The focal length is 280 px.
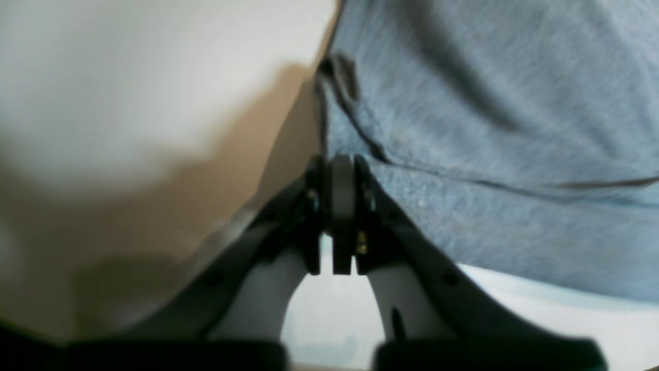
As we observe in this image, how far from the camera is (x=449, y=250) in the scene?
16.1 centimetres

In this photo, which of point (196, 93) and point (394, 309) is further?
point (196, 93)

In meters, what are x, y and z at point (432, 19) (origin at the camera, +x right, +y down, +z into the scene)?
(0.058, -0.100, 0.165)

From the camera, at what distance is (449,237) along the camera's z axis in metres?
0.160

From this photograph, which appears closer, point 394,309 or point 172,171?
point 394,309

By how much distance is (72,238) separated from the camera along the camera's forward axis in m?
0.144

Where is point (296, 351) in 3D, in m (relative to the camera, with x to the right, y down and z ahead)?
(-0.021, 0.091, 0.156)

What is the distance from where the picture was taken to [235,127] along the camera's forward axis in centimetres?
15.2

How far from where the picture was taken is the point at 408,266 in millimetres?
68

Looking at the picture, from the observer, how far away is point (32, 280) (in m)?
0.141

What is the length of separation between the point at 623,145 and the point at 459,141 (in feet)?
0.380

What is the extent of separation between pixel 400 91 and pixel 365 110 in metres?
0.031

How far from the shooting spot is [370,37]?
0.538ft

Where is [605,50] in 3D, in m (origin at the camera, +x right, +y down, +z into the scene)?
(0.176, -0.090, 0.177)

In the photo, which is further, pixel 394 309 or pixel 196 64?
pixel 196 64

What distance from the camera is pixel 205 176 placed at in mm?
151

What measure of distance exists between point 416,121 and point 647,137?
0.162 meters

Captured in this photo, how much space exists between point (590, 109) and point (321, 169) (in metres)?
0.188

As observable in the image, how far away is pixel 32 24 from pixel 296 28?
0.138 metres

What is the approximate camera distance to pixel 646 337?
0.589 feet

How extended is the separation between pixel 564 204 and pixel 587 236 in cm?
2.6
